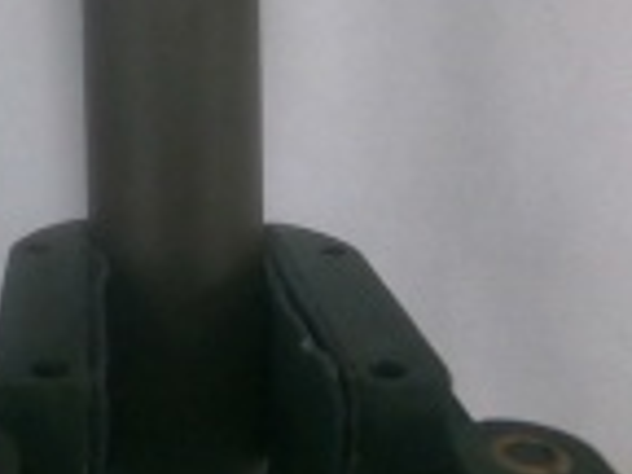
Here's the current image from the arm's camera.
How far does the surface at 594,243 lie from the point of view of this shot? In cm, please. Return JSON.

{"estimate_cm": 15.9}

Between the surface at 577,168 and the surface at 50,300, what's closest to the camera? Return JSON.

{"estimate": "surface at 50,300"}

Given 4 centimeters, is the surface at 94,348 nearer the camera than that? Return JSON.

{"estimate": false}

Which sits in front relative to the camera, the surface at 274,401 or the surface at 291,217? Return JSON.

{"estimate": "surface at 274,401"}

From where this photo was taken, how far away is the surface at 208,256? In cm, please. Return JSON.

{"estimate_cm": 8.4}

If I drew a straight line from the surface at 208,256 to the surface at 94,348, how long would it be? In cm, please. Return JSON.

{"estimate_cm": 1.4}

